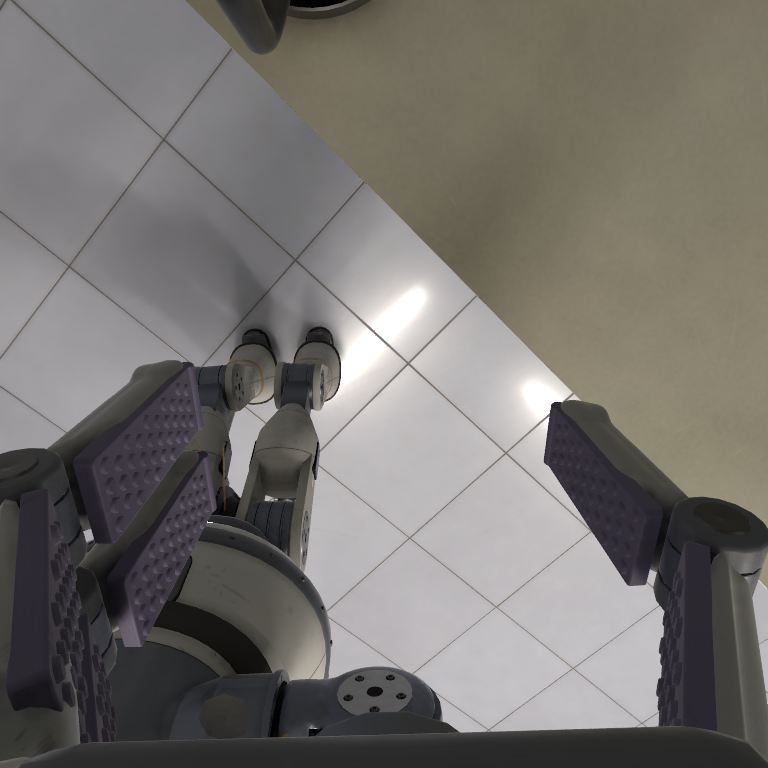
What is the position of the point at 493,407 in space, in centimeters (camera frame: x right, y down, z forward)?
(31.1, 6.7, 147.5)

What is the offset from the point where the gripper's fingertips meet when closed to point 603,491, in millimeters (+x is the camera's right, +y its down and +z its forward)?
(48, 5, -22)

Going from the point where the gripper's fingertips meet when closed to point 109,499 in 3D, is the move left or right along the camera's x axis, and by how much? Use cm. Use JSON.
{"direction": "left", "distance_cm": 4.7}

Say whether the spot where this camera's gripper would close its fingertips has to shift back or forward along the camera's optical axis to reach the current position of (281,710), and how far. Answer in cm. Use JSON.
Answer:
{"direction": "forward", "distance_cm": 24.9}

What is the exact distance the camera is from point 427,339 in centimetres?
140.1

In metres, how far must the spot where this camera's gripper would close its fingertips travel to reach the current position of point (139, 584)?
0.059

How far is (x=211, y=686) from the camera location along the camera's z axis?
39.9 centimetres

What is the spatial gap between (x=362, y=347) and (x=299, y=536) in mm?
753

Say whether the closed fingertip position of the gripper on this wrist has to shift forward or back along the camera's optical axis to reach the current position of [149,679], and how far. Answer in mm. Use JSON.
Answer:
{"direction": "forward", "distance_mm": 271}

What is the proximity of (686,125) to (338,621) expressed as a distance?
1671mm

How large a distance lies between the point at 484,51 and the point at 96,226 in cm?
116.2

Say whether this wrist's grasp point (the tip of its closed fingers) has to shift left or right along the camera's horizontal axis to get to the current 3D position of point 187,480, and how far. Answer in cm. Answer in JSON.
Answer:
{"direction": "left", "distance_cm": 4.7}

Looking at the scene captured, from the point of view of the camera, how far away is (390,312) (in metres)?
1.373

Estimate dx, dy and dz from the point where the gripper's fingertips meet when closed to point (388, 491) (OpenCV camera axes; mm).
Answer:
(15, 305, 1427)

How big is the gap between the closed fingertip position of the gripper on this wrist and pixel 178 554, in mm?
52

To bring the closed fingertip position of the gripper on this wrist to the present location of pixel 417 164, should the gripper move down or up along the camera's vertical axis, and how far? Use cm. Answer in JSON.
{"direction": "up", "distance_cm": 21.5}

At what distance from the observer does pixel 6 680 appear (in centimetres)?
5.0

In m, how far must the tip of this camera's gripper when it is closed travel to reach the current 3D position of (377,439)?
1.374

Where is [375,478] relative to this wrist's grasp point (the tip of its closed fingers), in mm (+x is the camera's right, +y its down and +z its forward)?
(-24, 263, 1410)

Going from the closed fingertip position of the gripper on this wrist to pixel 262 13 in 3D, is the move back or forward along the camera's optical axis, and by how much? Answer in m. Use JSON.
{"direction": "forward", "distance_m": 0.180}
